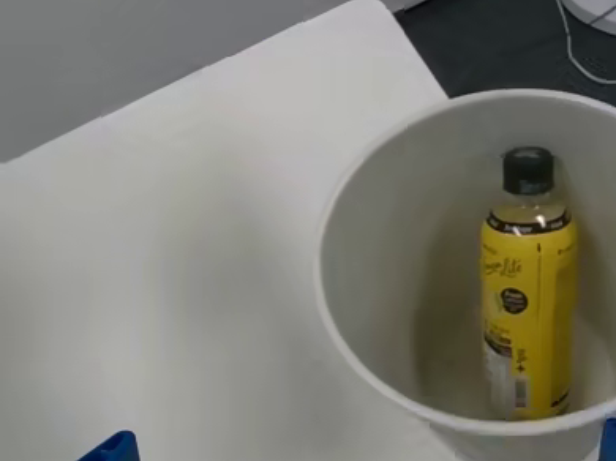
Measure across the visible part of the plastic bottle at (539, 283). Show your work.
Actual span ≈ 6.2 cm
Endpoints: (480, 283), (577, 283)
Span in pixels = 577 - 480 = 97 px
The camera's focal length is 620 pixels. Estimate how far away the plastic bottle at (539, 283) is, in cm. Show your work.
Distance = focal length * actual span / span in pixels = 620 * 6.2 / 97 = 39.6 cm
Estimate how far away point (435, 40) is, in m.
1.827
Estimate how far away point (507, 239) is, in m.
0.390
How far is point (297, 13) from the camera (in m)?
1.766
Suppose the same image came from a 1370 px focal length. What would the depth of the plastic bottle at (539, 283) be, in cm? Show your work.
Distance = focal length * actual span / span in pixels = 1370 * 6.2 / 97 = 87.6 cm
